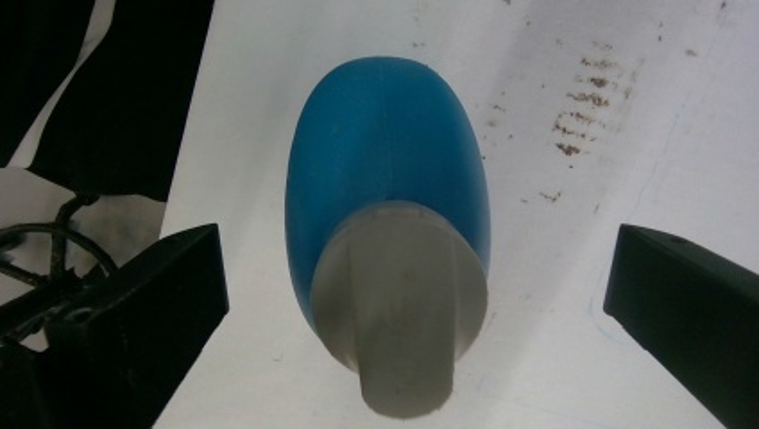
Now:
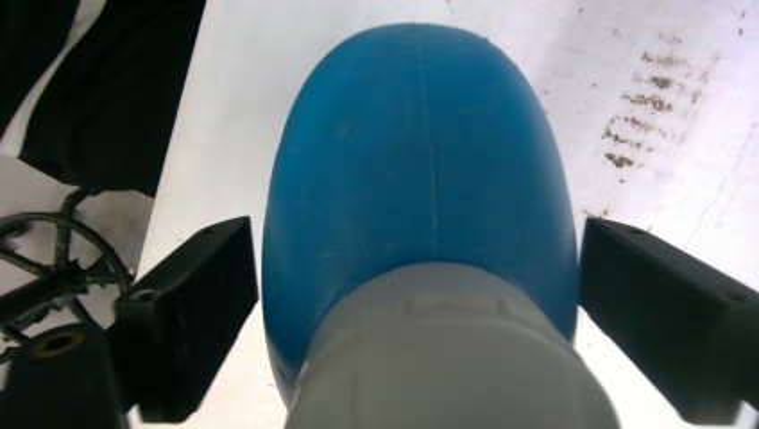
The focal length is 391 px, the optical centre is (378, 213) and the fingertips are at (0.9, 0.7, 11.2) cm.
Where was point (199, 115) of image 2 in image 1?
[206, 122]
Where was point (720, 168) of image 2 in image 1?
[652, 153]
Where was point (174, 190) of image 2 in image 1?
[184, 189]
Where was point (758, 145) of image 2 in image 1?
[681, 132]
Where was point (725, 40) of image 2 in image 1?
[648, 45]
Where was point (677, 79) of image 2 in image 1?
[611, 79]
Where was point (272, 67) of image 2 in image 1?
[270, 80]
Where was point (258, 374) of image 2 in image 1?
[264, 348]
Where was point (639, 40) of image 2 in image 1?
[578, 47]
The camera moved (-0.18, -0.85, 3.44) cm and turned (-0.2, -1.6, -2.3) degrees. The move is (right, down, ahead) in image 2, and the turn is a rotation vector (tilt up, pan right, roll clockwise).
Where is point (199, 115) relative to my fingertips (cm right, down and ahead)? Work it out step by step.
In image 1: (206, 122)
Lens distortion: small
Without the rotation = (206, 122) rotated by (0.2, 1.6, 2.3) degrees = (222, 115)
Shift in x = 222 − 199 = 23 px
Pixels from centre = 222 − 378 = -156 px
Depth = (focal length × move right − pixels from centre × move ahead) ÷ shift = (391 × (-0.18) − (-156) × 3.44) ÷ 23 = (-70.38 − (-536.64)) ÷ 23 = 466.26 ÷ 23 = 20.3 cm
Right of the camera ≈ -9.4 cm
Down from the camera ≈ -5.2 cm
From the fingertips = (right, down, depth) − fingertips = (-9.4, -5.2, 20.3) − (0.9, 0.7, 11.2) = (-10.3, -5.9, 9.1) cm
Is that point where the fingertips would close? no
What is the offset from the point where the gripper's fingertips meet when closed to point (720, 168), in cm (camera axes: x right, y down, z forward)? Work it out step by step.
In image 1: (652, 153)
Lens distortion: small
Without the rotation = (652, 153) rotated by (0.2, 1.6, 2.3) degrees = (671, 162)
Shift in x = 671 − 720 = -49 px
Pixels from centre = 671 − 378 = 293 px
Depth = (focal length × move right − pixels from centre × move ahead) ÷ shift = (391 × (-0.18) − 293 × 3.44) ÷ (-49) = (-70.38 − 1007.92) ÷ (-49) = -1078.3 ÷ (-49) = 22.0 cm
Right of the camera ≈ 19.5 cm
Down from the camera ≈ -2.6 cm
From the fingertips = (right, down, depth) − fingertips = (19.5, -2.6, 22.0) − (0.9, 0.7, 11.2) = (18.6, -3.3, 10.8) cm
Is that point where the fingertips would close? no
